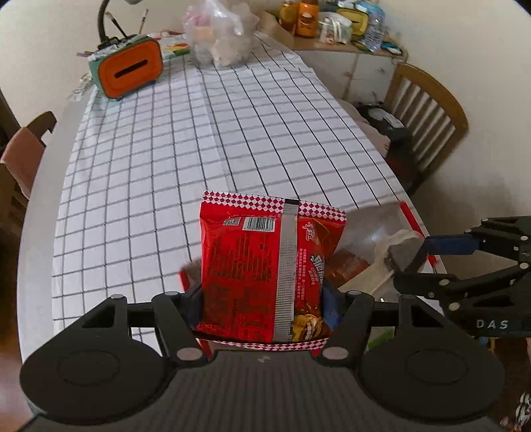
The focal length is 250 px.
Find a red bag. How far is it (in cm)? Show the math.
Pixel: (266, 248)
Edges: (202, 263), (323, 275)
Span in pixels = √((323 − 202)² + (275 − 263)²) = 122 px
Real span ≈ 6.8 cm
Depth = focal length × real span / span in pixels = 250 × 6.8 / 122 = 13.9 cm
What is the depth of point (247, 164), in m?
0.45
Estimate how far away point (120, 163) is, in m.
0.44
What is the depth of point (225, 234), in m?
0.14
